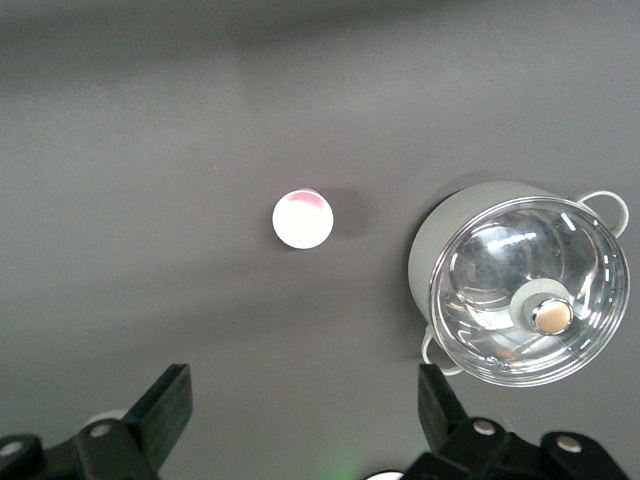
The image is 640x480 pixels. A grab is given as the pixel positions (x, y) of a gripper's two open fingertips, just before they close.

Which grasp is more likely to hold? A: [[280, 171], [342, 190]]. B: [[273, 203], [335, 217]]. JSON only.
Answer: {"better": "B", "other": "slips"}

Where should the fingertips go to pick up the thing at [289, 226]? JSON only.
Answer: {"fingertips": [[272, 209], [335, 222]]}

